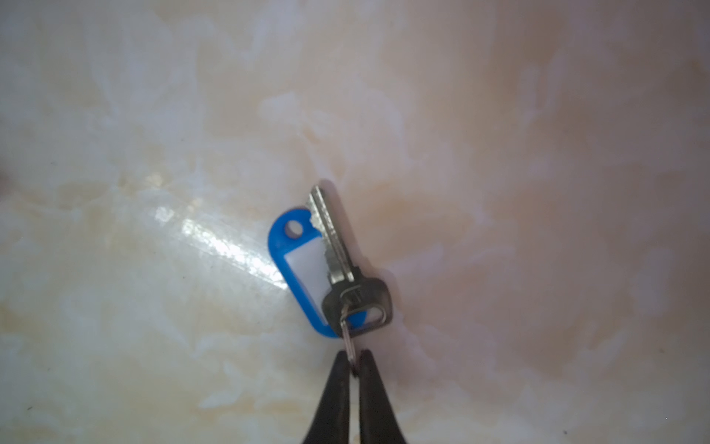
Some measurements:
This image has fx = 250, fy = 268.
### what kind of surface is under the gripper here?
Glossy beige marble-look surface

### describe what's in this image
A silver key with a blue plastic tag lies on a shiny, cream-coloured marbled surface, with dark gripper tips at the bottom edge by its metal ring.

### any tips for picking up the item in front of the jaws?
Pinch it firmly by the metal ring and lift slowly so it doesn't slip or scratch the surface.

### Next target the blue-tagged key at (x=334, y=246): what gripper-frame move gets the fingertips there? A rough figure will do.
Left by 1 cm / up by 4 cm / forward by 1 cm.

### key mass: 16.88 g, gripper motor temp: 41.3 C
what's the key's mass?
The key's mass is 16.88 g.

